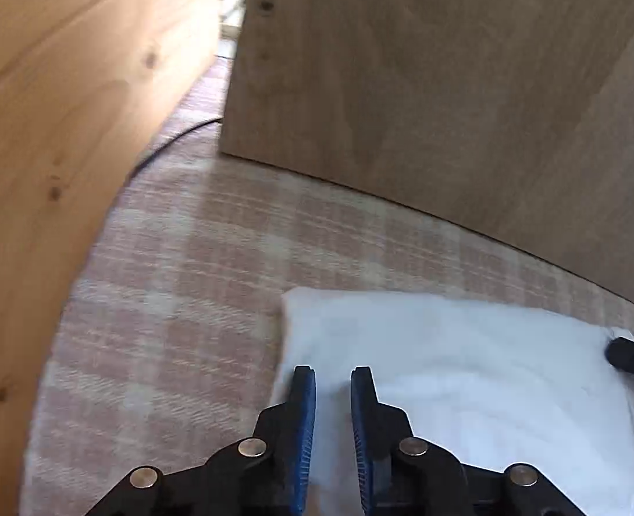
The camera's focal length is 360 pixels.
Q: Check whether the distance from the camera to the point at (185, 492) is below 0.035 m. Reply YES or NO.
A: NO
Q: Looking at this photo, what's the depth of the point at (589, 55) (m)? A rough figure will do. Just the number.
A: 0.12
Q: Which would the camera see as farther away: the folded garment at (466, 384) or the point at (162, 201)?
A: point at (162, 201)
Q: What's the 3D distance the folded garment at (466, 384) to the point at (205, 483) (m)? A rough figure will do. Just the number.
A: 0.11
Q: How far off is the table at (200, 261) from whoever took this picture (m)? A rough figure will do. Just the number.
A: 0.16
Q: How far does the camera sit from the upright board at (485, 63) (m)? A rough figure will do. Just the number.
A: 0.14
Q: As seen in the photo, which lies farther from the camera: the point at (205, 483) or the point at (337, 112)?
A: point at (337, 112)
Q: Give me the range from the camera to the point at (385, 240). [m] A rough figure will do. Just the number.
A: 0.19
